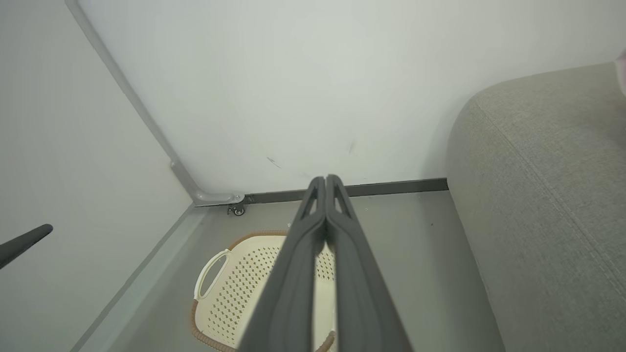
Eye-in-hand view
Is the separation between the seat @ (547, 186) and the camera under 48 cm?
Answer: Yes.
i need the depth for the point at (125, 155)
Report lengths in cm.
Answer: 62.5 cm.
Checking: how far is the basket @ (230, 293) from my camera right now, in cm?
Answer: 50.3 cm.
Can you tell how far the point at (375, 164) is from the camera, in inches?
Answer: 25.8 in.
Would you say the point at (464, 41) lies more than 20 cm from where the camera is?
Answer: Yes.
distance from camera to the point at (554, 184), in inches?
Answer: 9.2 in.
